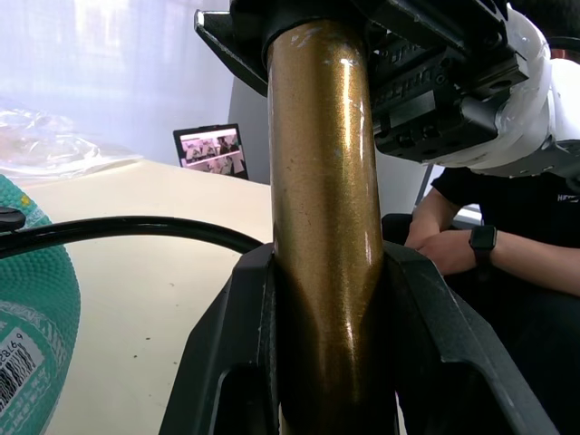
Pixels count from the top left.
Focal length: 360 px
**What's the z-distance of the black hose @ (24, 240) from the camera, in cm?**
10.7 cm.

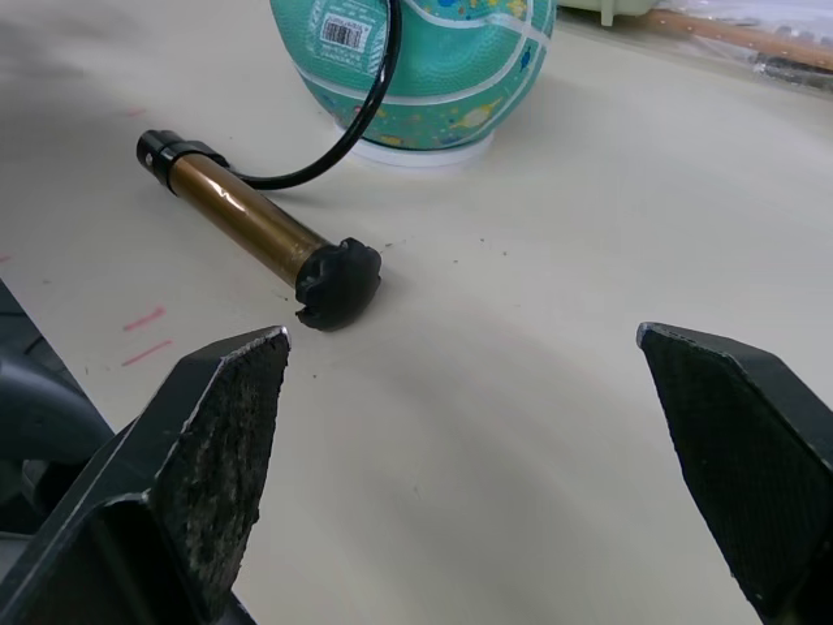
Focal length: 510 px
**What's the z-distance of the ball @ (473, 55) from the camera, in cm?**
26.7 cm.

